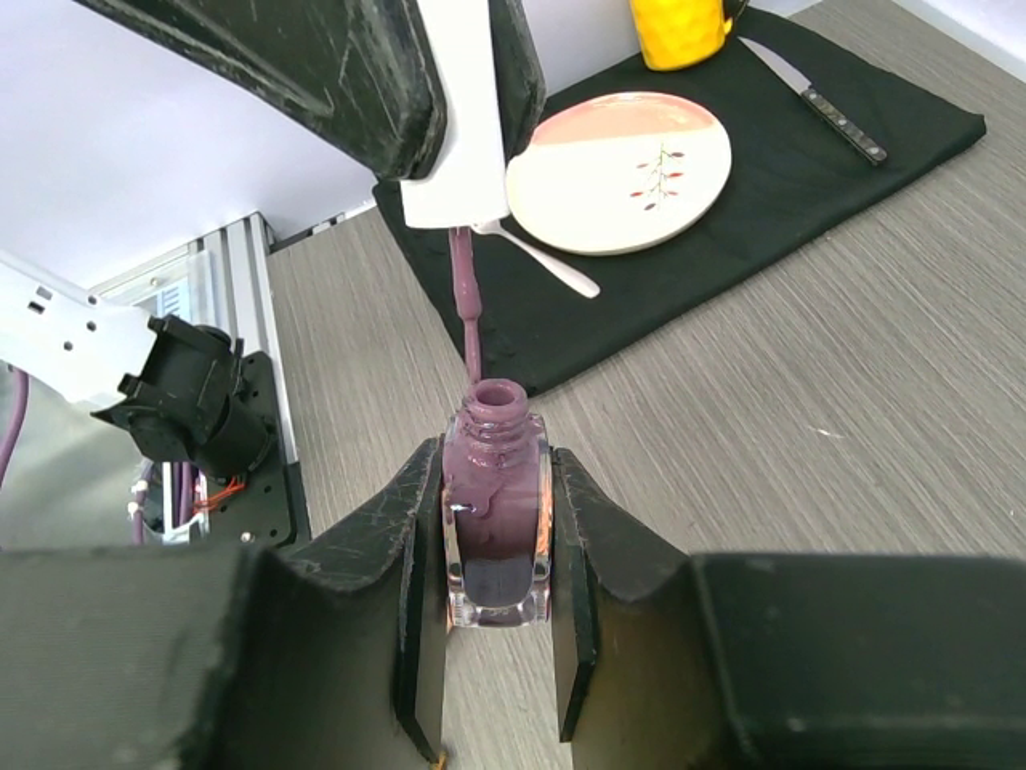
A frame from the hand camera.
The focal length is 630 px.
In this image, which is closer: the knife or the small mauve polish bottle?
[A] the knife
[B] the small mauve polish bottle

B

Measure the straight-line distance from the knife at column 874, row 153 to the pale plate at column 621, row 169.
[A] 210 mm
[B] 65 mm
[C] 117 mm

A

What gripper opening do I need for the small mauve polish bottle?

19 mm.

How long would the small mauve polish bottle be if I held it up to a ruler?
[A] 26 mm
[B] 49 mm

B

